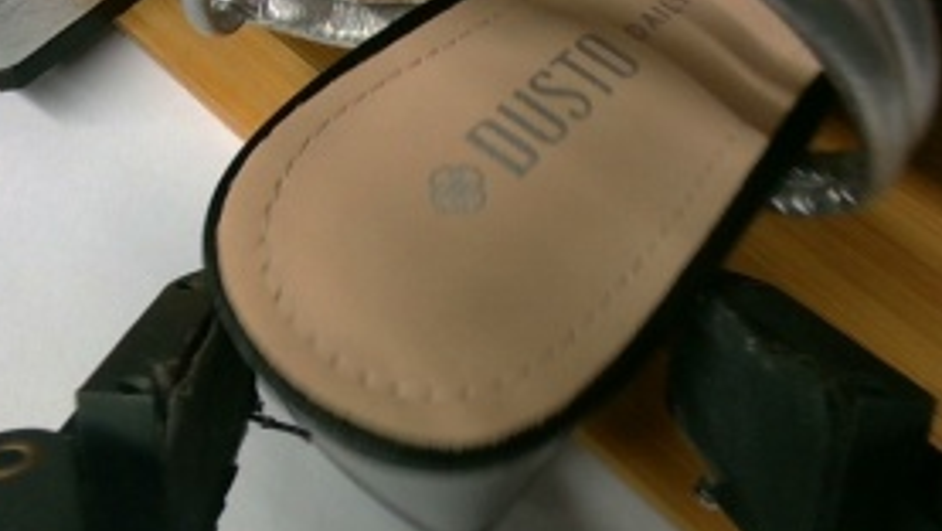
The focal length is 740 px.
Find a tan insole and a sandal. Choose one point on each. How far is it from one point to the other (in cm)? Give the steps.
Tan insole: pixel (474, 205), depth: about 8.0 cm
Sandal: pixel (590, 90), depth: about 8.8 cm
Difference across the image: about 2.1 cm
Depth difference = 8.8 - 8.0 = 0.8 cm
Straight-line distance = sqrt(difference across the image^2 + depth difference^2) = sqrt(2.1^2 + 0.8^2) = 2.2 cm
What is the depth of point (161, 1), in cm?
16.5
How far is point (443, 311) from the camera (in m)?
0.07
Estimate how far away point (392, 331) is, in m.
0.07
